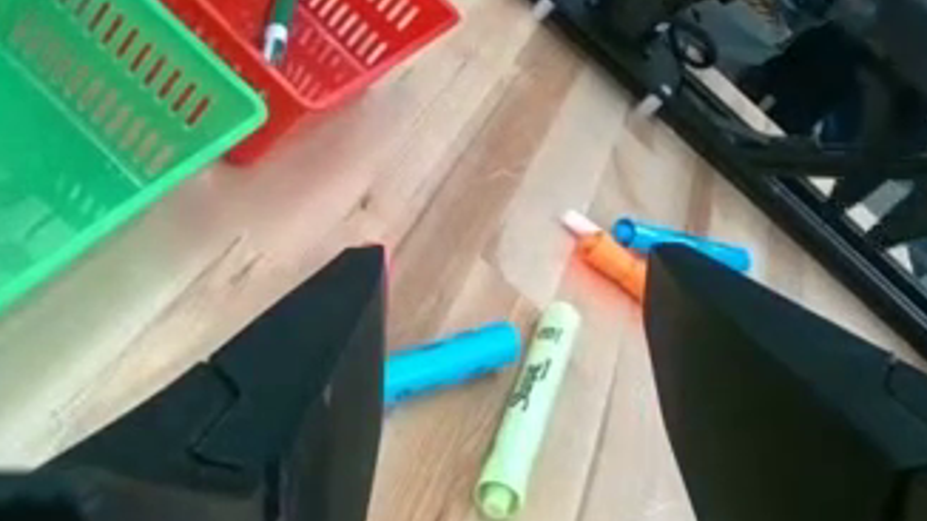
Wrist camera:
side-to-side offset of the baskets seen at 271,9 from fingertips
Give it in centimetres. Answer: 10 cm left
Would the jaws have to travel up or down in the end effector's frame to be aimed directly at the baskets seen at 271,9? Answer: down
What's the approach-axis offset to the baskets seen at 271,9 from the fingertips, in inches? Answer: roughly 14 in
